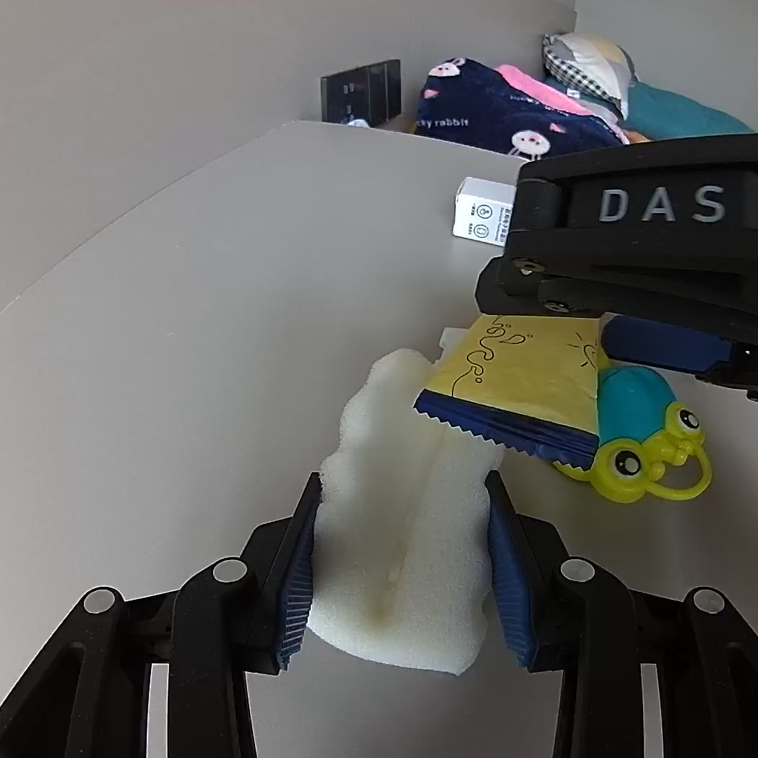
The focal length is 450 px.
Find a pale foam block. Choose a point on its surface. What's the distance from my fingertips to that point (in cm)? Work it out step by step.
Where the fingertips would meet: at (405, 504), depth ≈ 13.1 cm
Pale foam block: at (402, 519), depth ≈ 9.8 cm
Forward = object depth - fingertip depth = 9.8 - 13.1 = -3.3 cm
Right of the fingertips ≈ -0.1 cm
Down from the fingertips ≈ -0.5 cm
Straight-line distance = √(forward² + right² + down²) = √((-3.3)² + (-0.1)² + (-0.5)²) = 3.3 cm
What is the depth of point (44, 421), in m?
0.144
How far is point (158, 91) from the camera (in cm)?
22.9
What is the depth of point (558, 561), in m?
0.079
